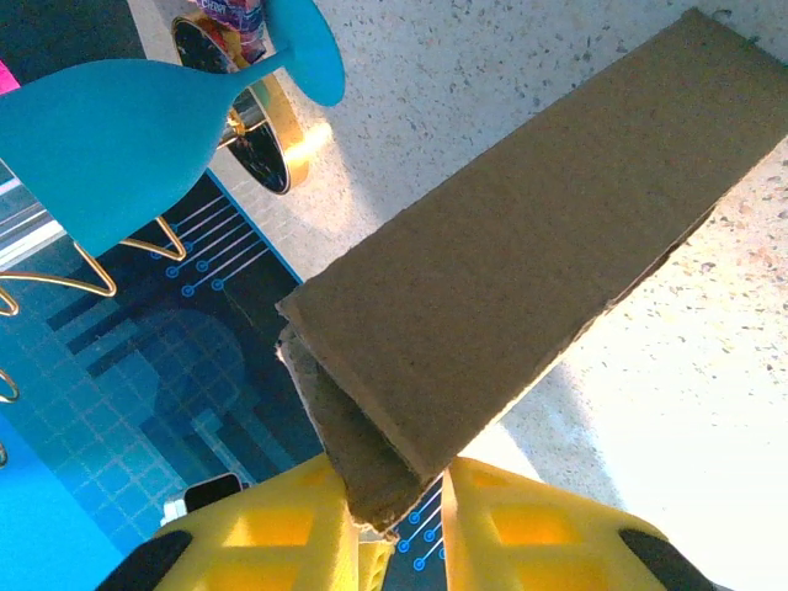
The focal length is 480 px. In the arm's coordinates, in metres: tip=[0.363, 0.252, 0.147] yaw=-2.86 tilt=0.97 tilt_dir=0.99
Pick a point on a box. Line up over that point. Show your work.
Box: pixel (517, 271)
Where the gripper would land: (750, 145)
Offset right in the image ≈ -0.009 m
Offset up in the image ≈ 0.026 m, after correcting for the viewing angle (in raw pixels, the point is below the landing spot)
Image right, in the arm's axes = (cos(yaw), sin(yaw)) = (cos(-2.86), sin(-2.86)) = (-0.961, -0.278)
Image up, in the arm's axes = (-sin(yaw), cos(yaw)) = (0.278, -0.961)
Move = offset right × image right + offset up × image up = -0.009 × (-0.961, -0.278) + 0.026 × (0.278, -0.961) = (0.016, -0.022) m
Goal = tip + move = (0.363, 0.252) + (0.016, -0.022) = (0.379, 0.230) m
Distance to move = √(0.016² + (-0.022)²) = 0.027 m
Already lined up (within 0.02 m)? 0.027 ≥ 0.02, so no
